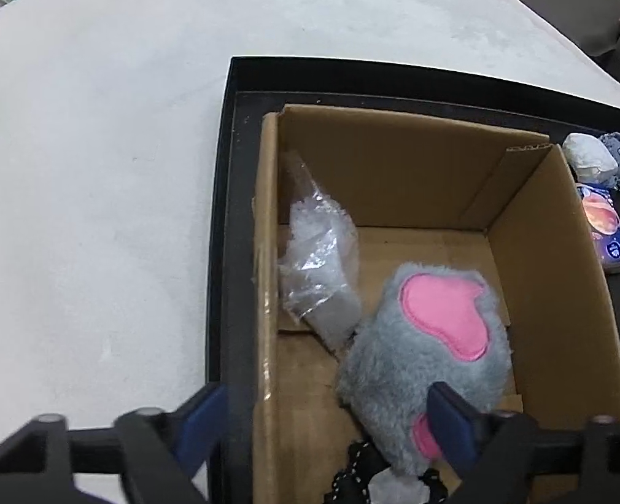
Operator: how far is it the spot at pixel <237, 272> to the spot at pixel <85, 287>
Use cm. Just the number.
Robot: 10.0
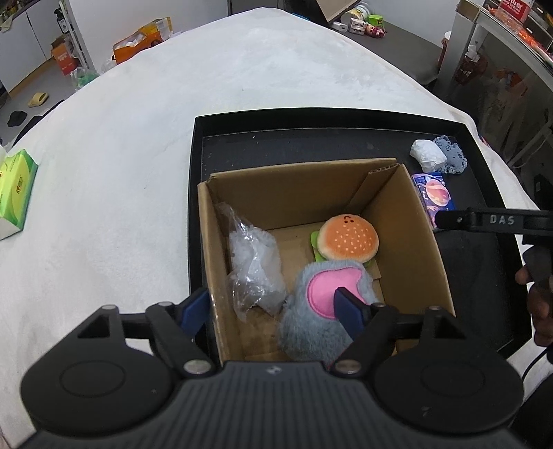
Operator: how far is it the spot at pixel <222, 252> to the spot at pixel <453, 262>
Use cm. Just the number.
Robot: 27.2
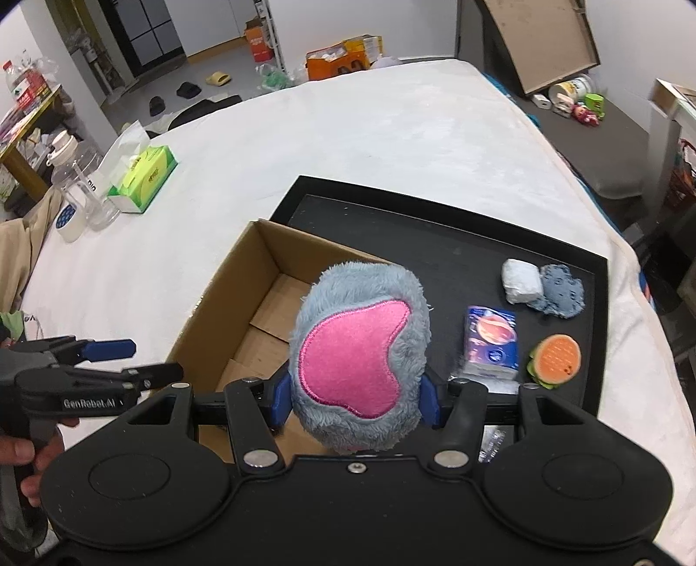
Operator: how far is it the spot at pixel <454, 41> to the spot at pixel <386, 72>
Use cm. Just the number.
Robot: 123.8
